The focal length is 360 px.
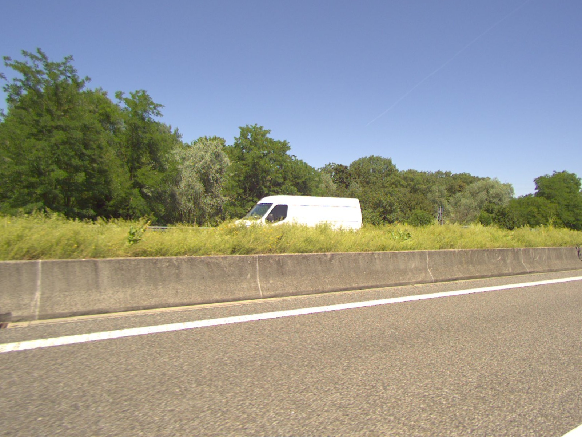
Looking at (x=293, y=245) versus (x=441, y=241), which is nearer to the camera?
(x=293, y=245)

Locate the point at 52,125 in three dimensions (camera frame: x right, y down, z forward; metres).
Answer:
(-16.52, -6.23, 24.74)

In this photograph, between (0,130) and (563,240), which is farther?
(0,130)

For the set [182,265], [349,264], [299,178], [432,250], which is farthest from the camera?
[299,178]

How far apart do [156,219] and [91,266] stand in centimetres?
3071

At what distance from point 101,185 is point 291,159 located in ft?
55.6

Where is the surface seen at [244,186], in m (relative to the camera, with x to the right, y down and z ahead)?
(-4.60, -3.00, 35.55)

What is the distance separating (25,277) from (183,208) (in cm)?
3331

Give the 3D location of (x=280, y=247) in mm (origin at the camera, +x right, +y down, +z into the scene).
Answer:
(-232, 634, 8085)

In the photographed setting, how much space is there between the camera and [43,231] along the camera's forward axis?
6.22m

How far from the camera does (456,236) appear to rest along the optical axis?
1173 centimetres

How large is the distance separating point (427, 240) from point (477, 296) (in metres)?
3.22

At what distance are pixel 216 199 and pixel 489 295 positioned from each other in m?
35.7

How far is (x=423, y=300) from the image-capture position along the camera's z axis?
699 cm

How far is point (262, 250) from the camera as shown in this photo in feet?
25.4

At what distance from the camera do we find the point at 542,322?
561cm

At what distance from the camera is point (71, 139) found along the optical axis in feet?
81.6

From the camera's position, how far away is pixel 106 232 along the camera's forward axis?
7.18 m

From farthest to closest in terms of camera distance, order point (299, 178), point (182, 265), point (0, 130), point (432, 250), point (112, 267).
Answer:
point (299, 178) → point (0, 130) → point (432, 250) → point (182, 265) → point (112, 267)

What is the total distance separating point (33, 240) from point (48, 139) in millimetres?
23161

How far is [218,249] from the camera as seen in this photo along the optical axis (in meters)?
7.15

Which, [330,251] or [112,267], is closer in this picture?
[112,267]

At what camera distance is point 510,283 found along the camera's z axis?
9.30m
